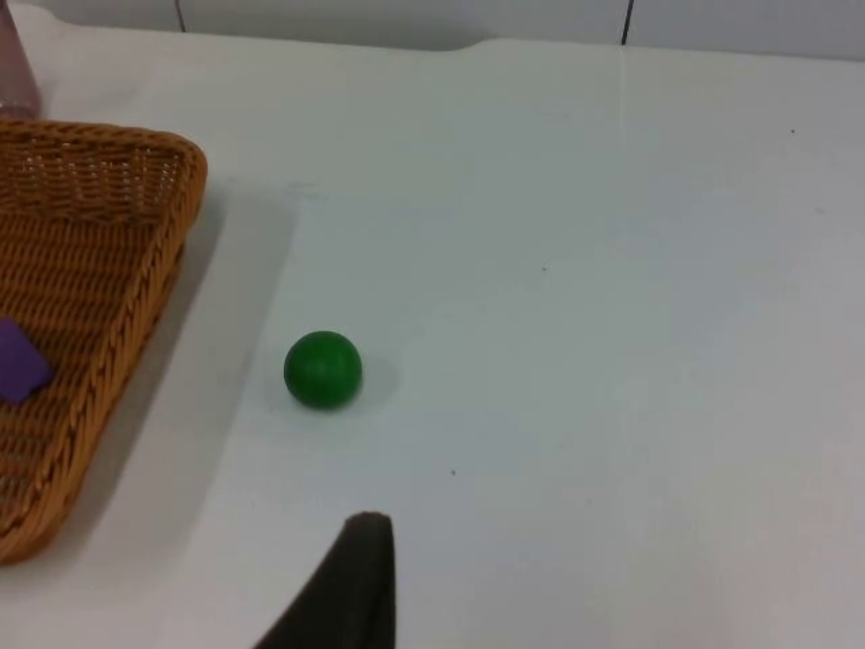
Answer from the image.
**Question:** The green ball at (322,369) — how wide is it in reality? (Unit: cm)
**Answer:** 4.5 cm.

